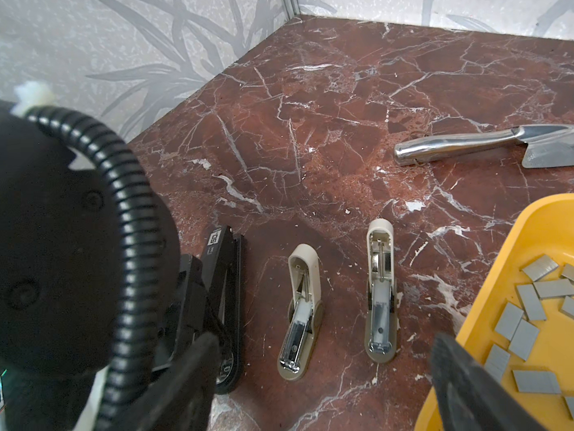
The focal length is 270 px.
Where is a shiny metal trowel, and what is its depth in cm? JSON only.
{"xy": [559, 144], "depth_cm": 29.5}
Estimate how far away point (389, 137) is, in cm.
38.9
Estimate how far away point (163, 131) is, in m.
0.549
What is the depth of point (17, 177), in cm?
6.8
